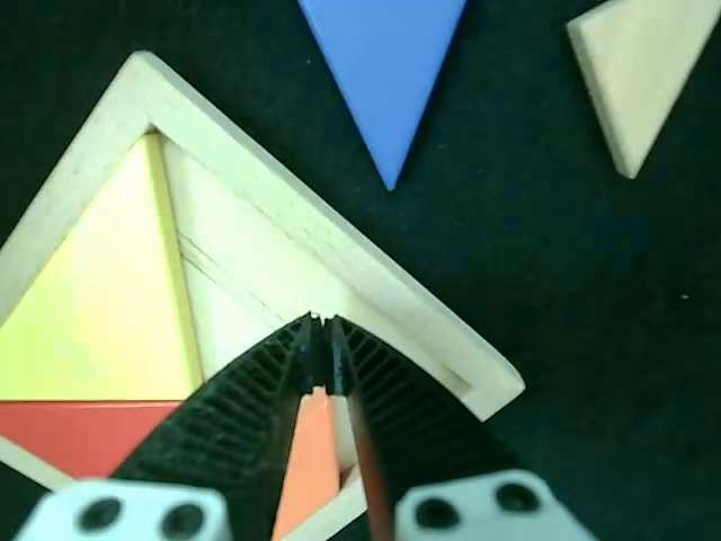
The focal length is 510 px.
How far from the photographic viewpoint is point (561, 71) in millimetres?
111

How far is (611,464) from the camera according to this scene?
0.500ft

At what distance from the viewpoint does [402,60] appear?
103 mm

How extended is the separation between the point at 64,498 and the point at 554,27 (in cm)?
12.3

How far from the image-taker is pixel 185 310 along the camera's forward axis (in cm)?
13.1

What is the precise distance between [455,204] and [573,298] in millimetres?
40

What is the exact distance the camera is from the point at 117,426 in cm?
14.2

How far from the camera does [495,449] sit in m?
0.086

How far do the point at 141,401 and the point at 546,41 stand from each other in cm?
13.3

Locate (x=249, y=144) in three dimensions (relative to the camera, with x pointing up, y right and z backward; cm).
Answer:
(2.6, -2.3, -11.4)

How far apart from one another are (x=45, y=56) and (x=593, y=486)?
18.5 cm

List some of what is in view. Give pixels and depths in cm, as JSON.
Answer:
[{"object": "pale wooden triangle", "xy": [640, 67], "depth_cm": 10.0}, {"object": "blue triangle", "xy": [383, 67], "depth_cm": 10.3}]

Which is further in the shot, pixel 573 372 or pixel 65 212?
pixel 573 372

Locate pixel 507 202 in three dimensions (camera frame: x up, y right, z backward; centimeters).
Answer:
(1.4, 3.7, -12.3)

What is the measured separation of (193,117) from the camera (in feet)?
0.362

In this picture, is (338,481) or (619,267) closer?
(619,267)

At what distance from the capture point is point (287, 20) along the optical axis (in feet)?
0.356

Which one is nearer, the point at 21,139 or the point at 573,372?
the point at 21,139
